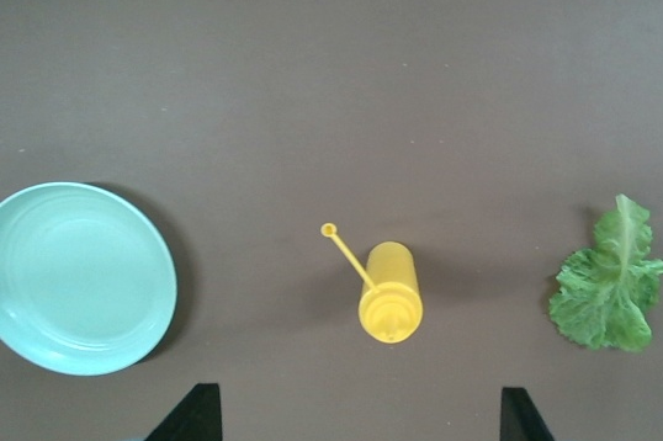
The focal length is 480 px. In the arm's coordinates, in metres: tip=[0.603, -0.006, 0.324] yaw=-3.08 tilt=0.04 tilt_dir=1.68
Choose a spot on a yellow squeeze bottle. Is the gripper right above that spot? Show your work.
Yellow squeeze bottle: at (390, 304)
Spot straight below the gripper: (383, 233)
Error right in the image ~ 0.007 m
Error up in the image ~ -0.026 m
Image right, in the arm's axes = (cos(yaw), sin(yaw)) = (cos(-3.08), sin(-3.08)) = (-0.998, -0.062)
Image up, in the arm's axes = (-sin(yaw), cos(yaw)) = (0.062, -0.998)
Move = error right * image right + error up * image up = 0.007 * (-0.998, -0.062) + (-0.026) * (0.062, -0.998) = (-0.009, 0.026) m
Goal = tip + move = (0.603, -0.006) + (-0.009, 0.026) = (0.594, 0.020) m
Distance to move = sqrt((-0.009)**2 + 0.026**2) = 0.028 m
Lined up (within 0.02 m)? 0.028 >= 0.02, so no
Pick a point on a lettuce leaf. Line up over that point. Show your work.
Lettuce leaf: at (609, 282)
Spot straight below the gripper: (383, 233)
Error right in the image ~ 0.226 m
Error up in the image ~ -0.049 m
Image right, in the arm's axes = (cos(yaw), sin(yaw)) = (cos(-3.08), sin(-3.08)) = (-0.998, -0.062)
Image up, in the arm's axes = (-sin(yaw), cos(yaw)) = (0.062, -0.998)
Move = error right * image right + error up * image up = 0.226 * (-0.998, -0.062) + (-0.049) * (0.062, -0.998) = (-0.229, 0.035) m
Goal = tip + move = (0.603, -0.006) + (-0.229, 0.035) = (0.374, 0.029) m
Distance to move = sqrt((-0.229)**2 + 0.035**2) = 0.232 m
Lined up before the move (within 0.02 m)? 0.232 >= 0.02, so no
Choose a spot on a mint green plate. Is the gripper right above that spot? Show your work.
Mint green plate: at (89, 288)
Spot straight below the gripper: (383, 233)
Error right in the image ~ -0.305 m
Error up in the image ~ -0.053 m
Image right, in the arm's axes = (cos(yaw), sin(yaw)) = (cos(-3.08), sin(-3.08)) = (-0.998, -0.062)
Image up, in the arm's axes = (-sin(yaw), cos(yaw)) = (0.062, -0.998)
Move = error right * image right + error up * image up = -0.305 * (-0.998, -0.062) + (-0.053) * (0.062, -0.998) = (0.301, 0.072) m
Goal = tip + move = (0.603, -0.006) + (0.301, 0.072) = (0.904, 0.066) m
Distance to move = sqrt(0.301**2 + 0.072**2) = 0.309 m
Lined up (within 0.02 m)? 0.309 >= 0.02, so no
